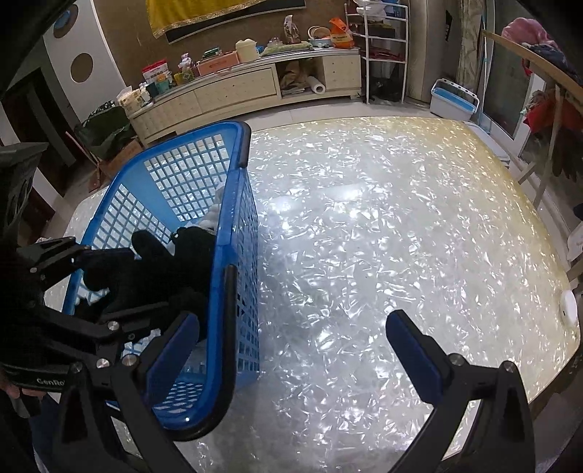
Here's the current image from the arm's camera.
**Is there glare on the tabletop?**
Yes, light reflects off its shiny surface in bright patches.

**Identify whichever of the table near <401, 237> and the grey-blue bin near <454, 100> lies farther from the camera.**
grey-blue bin

**Please tell me whether the basket near <233, 204> or the point at <199, 406> is farther from the camera.**
basket near <233, 204>

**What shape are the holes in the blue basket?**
The holes are small and roughly square, forming a grid.

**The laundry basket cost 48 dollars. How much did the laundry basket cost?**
The laundry basket cost 48 dollars.

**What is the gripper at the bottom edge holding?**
Nothing

**How distant is the grey-blue bin near <454, 100> from the basket near <233, 204>, in inches? Digits only.**
70.0

